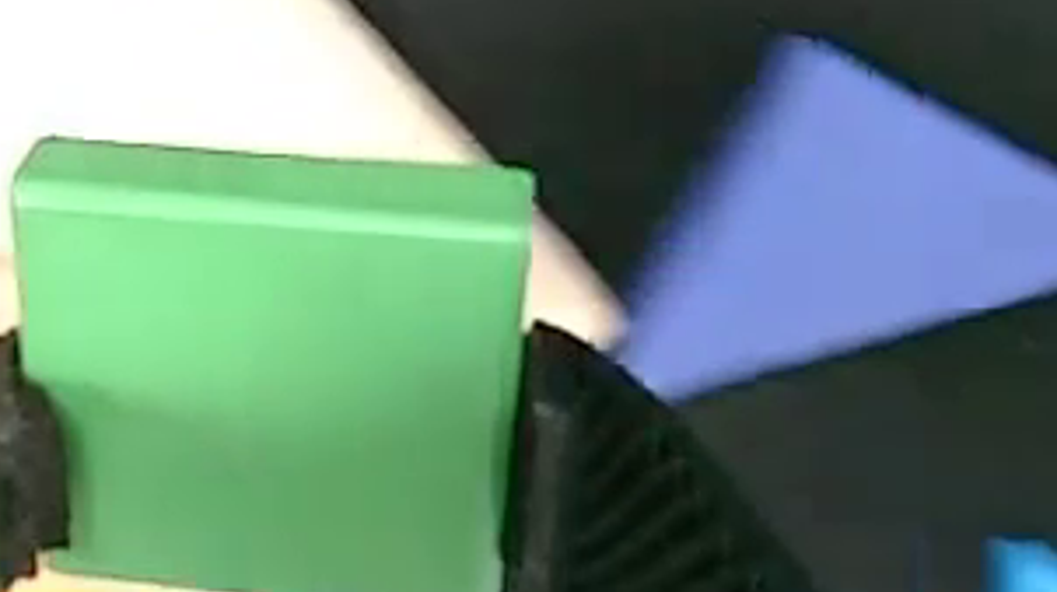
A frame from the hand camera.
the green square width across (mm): 37
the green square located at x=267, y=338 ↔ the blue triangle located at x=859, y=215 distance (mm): 88
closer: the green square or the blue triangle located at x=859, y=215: green square
